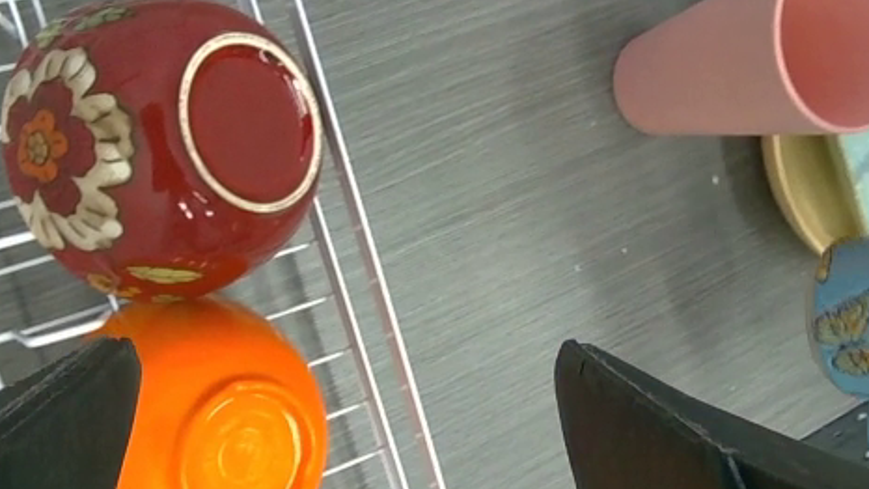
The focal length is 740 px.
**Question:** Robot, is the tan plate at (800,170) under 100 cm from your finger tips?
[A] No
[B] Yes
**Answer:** B

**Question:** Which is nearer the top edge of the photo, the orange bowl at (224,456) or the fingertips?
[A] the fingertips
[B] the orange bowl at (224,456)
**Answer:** A

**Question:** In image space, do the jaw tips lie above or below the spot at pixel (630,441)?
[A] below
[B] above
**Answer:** B

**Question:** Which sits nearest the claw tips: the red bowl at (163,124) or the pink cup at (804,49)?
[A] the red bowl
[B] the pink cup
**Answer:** A

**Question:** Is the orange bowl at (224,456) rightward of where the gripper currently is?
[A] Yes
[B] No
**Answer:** B

